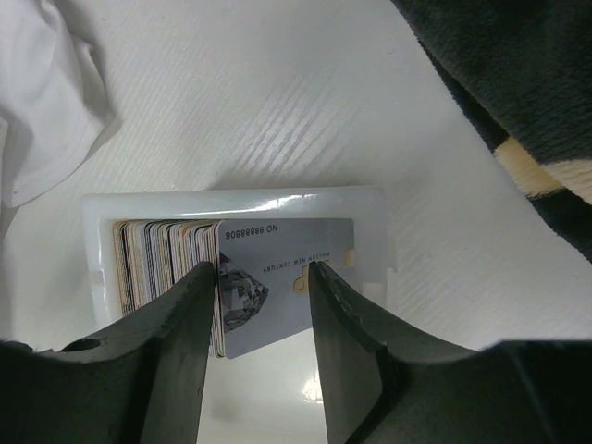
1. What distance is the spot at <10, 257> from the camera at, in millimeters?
About 270 millimeters.
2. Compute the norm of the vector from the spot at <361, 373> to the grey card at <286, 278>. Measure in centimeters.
Straight line: 9.6 centimeters.
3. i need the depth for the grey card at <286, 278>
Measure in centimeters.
I'd say 16.2 centimeters.
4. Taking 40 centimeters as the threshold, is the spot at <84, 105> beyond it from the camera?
Nope.
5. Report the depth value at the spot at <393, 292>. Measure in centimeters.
Roughly 21.2 centimeters.
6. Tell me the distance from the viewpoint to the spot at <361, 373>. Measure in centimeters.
6.7 centimeters or so.
